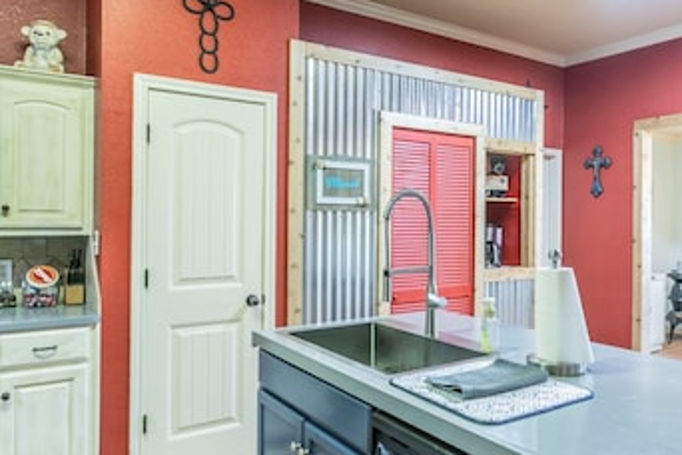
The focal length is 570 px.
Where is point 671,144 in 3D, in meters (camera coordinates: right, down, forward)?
(4.30, -1.08, 6.75)

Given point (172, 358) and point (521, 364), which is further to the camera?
point (172, 358)

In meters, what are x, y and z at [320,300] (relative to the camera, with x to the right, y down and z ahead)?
(-0.11, 0.46, 3.64)

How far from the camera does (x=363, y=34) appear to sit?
14.4ft

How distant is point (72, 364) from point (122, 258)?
1.76 feet

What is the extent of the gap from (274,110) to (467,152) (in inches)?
66.8

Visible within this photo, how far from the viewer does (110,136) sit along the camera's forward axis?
3.02 metres

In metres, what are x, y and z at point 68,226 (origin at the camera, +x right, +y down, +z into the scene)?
(-1.33, -0.01, 3.08)

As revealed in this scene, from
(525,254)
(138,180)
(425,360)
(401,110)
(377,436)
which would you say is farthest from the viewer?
(525,254)

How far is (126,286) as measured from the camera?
3084 millimetres

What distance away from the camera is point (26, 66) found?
3060 mm

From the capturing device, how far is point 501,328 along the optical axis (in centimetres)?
225

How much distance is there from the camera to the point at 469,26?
475 cm

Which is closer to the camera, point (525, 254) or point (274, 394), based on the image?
point (274, 394)

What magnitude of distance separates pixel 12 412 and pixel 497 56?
14.6ft

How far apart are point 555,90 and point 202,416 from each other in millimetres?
4418

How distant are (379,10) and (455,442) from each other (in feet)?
12.5

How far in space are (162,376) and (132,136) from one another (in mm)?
1243

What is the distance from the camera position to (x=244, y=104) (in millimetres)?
3311

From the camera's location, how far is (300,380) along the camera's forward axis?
78.9 inches

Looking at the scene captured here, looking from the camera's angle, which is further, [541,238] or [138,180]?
[541,238]

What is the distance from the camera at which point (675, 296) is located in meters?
6.39

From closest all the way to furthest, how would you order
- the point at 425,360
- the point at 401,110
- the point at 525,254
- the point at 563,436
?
the point at 563,436, the point at 425,360, the point at 401,110, the point at 525,254
